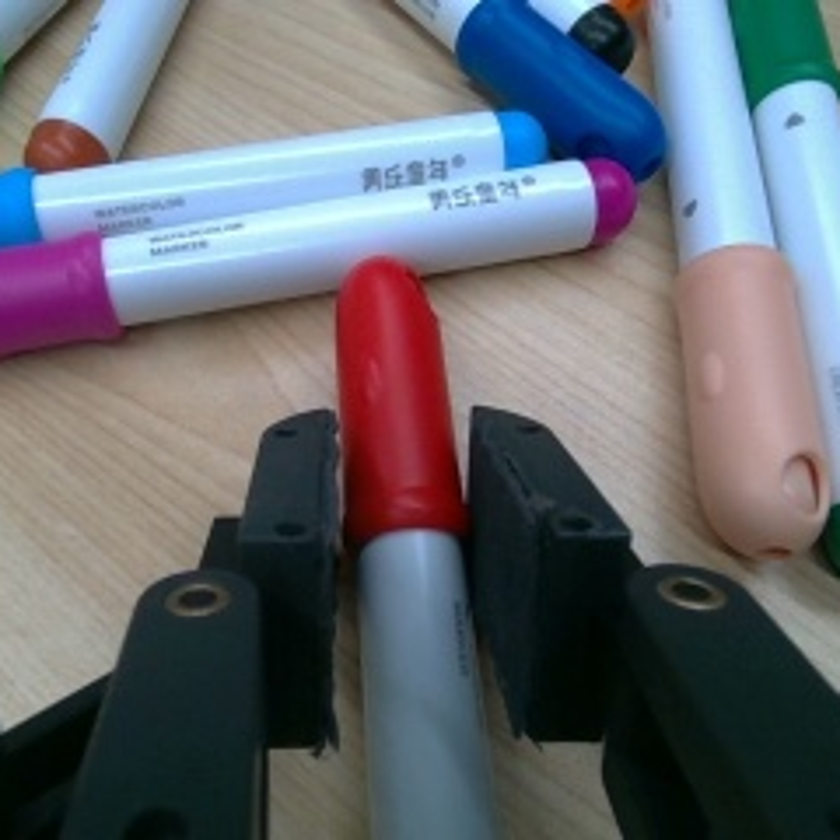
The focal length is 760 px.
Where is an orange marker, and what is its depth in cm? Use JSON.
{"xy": [78, 134], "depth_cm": 13.6}
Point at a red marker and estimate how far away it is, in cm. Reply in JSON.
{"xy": [404, 488], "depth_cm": 8.7}
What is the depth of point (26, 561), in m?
0.113
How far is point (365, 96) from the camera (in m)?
0.159
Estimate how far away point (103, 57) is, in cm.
14.5
